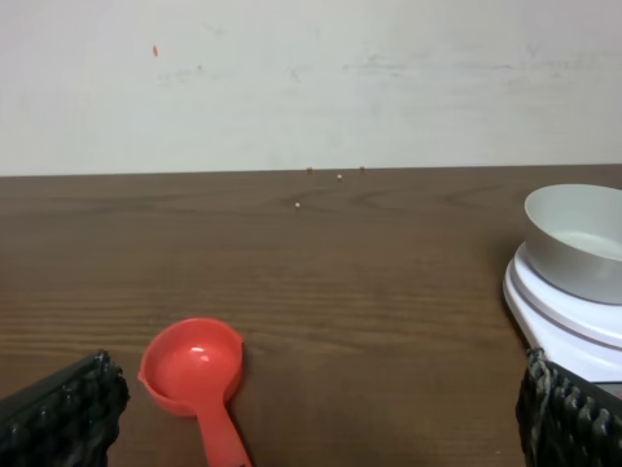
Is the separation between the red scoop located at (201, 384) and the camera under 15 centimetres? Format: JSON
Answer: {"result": false}
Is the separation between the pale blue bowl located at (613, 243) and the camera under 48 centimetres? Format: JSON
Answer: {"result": true}
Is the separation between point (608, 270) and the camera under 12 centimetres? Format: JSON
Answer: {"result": false}
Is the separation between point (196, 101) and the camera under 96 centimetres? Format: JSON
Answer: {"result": true}
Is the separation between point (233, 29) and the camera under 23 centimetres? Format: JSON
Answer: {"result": false}
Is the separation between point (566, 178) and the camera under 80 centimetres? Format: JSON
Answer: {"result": true}
